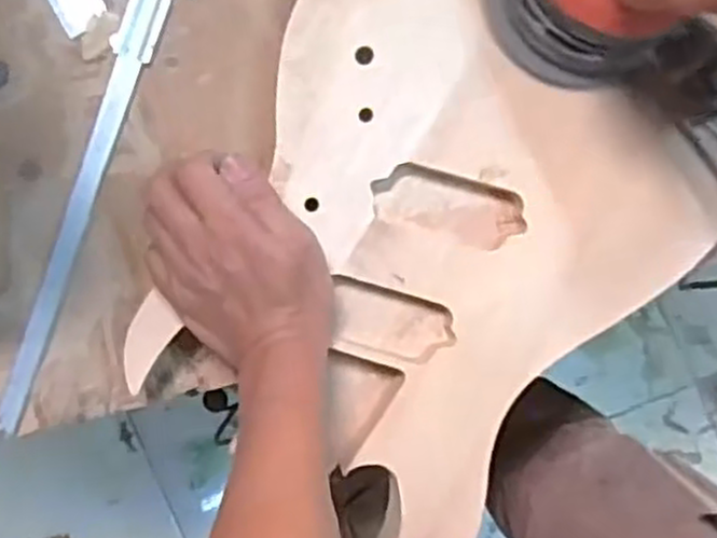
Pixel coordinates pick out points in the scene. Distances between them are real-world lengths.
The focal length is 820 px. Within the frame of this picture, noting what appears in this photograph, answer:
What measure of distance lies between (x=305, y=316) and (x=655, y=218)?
0.23m

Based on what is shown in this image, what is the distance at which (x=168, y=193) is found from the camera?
1.588 feet

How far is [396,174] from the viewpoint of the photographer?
53.4 centimetres

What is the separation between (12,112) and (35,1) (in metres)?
0.08

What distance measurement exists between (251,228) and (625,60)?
0.768 feet

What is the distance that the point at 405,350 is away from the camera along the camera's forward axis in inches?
21.99

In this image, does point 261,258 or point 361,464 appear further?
point 361,464

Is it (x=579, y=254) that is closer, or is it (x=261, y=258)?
(x=261, y=258)

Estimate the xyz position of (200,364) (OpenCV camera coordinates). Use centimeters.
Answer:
(-11.3, 6.7, 57.5)

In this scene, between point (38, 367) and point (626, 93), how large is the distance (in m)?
0.43

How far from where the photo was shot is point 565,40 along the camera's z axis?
0.50 meters

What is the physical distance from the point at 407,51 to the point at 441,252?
0.13 meters

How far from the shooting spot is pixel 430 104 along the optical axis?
52.8 cm

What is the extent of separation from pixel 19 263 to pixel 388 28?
0.972 ft

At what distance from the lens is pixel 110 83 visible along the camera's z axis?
0.55m

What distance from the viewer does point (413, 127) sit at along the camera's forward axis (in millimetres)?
529

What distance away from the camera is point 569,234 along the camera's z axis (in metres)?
0.55

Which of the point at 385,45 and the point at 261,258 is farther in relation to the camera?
the point at 385,45

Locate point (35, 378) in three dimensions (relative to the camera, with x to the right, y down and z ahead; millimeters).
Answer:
(-229, 79, 557)

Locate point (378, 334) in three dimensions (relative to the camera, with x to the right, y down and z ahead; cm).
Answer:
(1.0, 4.2, 55.7)

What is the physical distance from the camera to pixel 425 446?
539mm
